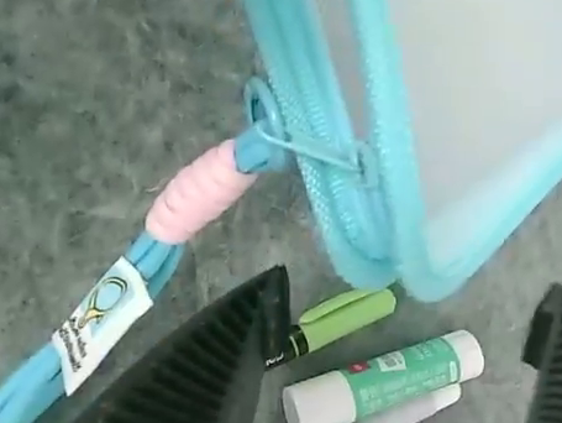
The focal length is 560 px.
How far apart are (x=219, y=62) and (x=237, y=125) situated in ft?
0.078

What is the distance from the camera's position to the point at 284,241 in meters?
0.213

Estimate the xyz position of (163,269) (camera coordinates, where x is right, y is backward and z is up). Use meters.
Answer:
(-0.032, -0.160, -0.016)

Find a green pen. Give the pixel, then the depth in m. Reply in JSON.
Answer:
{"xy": [339, 317], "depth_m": 0.207}

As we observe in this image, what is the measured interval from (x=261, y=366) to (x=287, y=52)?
0.065 metres

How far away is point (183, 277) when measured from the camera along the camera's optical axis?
0.202 m

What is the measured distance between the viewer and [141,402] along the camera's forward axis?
0.091 m

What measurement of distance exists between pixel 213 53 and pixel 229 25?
0.042ft

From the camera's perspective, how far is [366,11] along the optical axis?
4.06 inches

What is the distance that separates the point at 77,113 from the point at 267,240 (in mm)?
78

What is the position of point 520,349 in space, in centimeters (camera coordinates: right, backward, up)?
(10.7, -24.2, -6.2)

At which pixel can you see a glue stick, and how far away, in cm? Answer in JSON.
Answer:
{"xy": [381, 377], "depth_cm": 20.7}

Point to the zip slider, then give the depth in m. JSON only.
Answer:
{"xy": [362, 163], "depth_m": 0.120}

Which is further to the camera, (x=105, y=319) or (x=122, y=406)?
(x=105, y=319)

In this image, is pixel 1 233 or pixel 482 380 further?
pixel 482 380

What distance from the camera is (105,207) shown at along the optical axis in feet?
0.644

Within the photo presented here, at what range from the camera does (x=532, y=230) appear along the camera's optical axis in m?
0.247

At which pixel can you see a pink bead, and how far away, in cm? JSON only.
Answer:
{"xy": [195, 193], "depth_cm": 14.2}

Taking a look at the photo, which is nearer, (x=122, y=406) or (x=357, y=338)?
(x=122, y=406)

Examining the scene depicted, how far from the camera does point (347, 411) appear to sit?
202 millimetres

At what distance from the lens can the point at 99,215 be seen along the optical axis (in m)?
0.196
